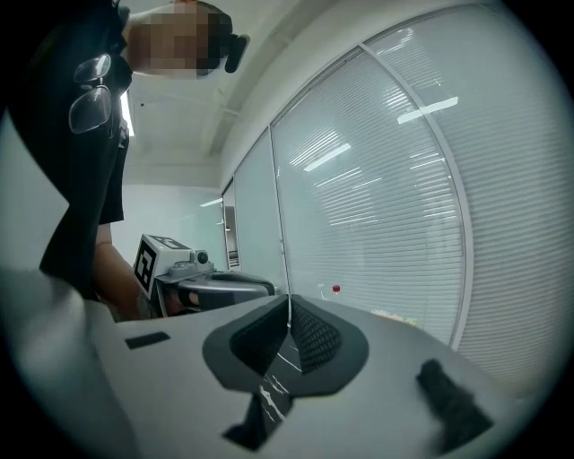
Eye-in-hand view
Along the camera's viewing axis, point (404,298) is 0.48 meters out.
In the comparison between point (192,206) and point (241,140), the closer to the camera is point (241,140).
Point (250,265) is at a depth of 1.71 meters.
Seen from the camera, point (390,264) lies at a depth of 0.55 meters.
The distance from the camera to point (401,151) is 0.47 meters.
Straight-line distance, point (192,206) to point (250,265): 2.07 meters.
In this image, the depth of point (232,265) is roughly 2.78 meters.
